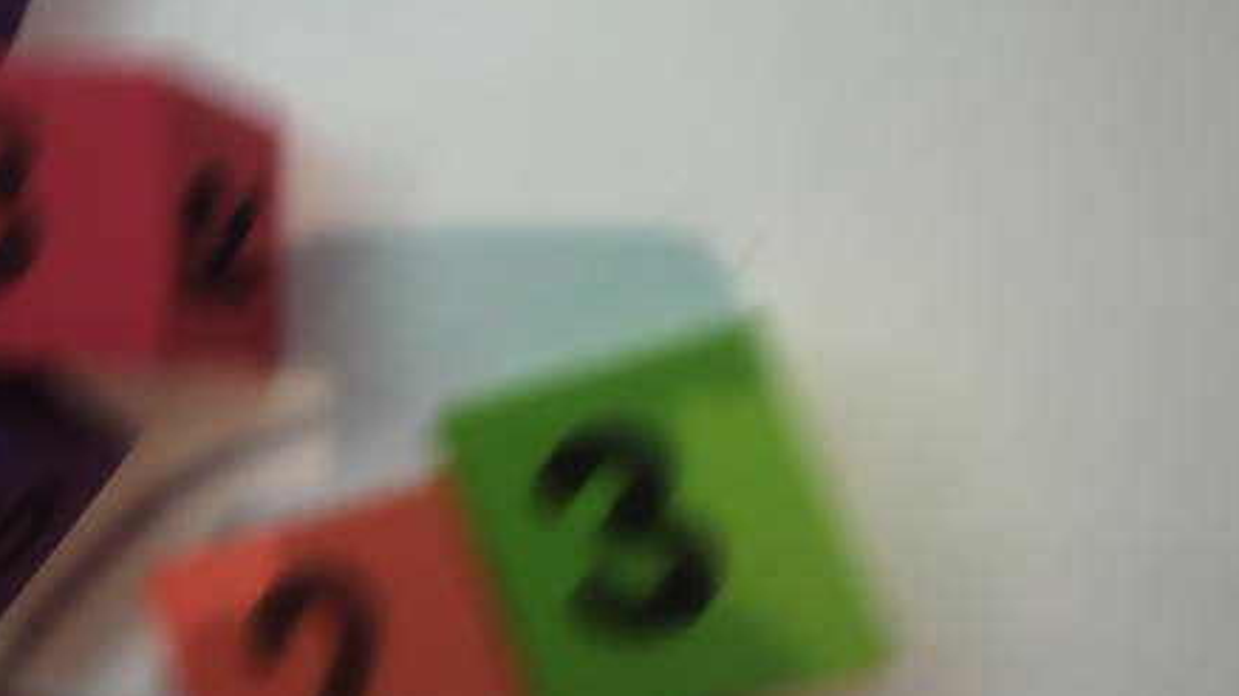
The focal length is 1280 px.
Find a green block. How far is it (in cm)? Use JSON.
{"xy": [674, 570], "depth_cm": 16.9}
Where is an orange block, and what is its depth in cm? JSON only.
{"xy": [355, 615], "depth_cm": 17.8}
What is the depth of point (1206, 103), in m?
0.208
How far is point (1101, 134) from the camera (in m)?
0.211
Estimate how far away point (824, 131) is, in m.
0.220
